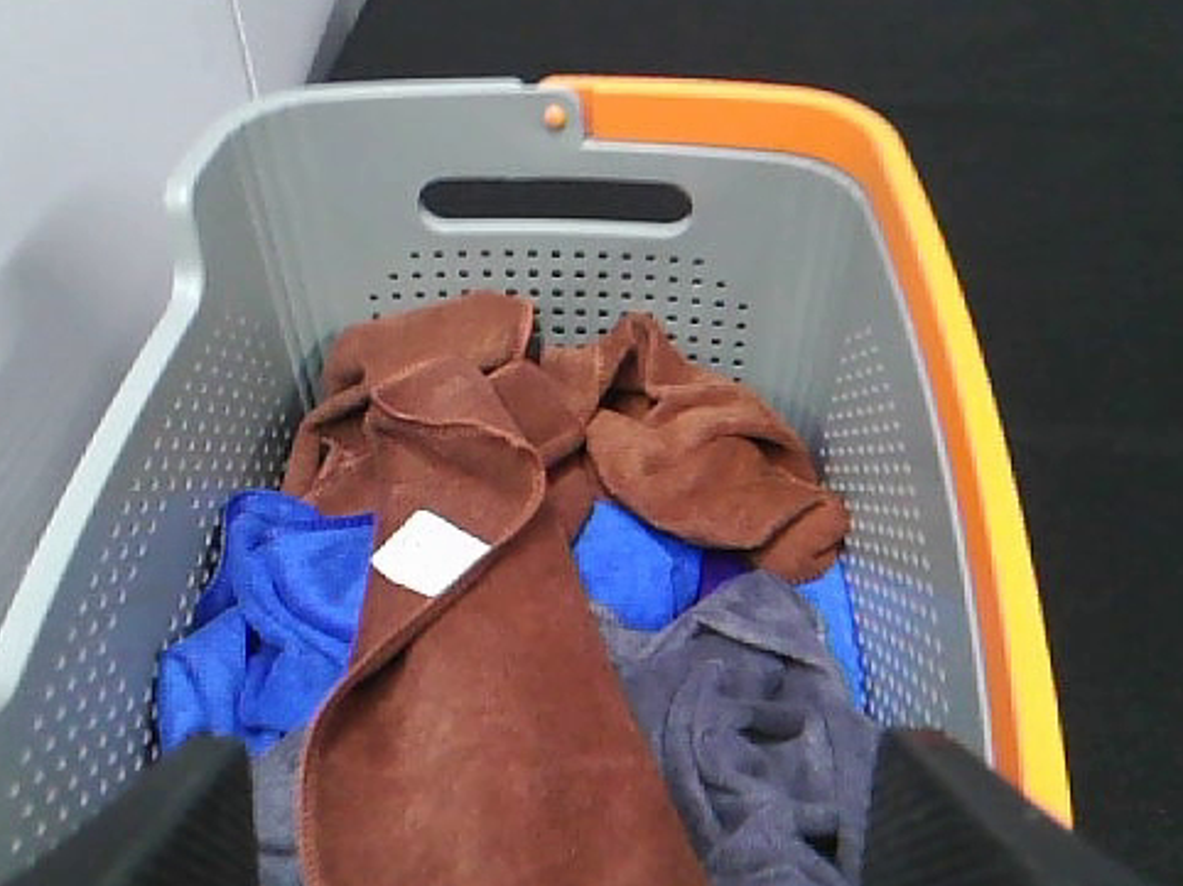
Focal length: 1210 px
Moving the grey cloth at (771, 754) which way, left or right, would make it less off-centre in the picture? left
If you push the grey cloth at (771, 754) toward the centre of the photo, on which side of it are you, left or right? right
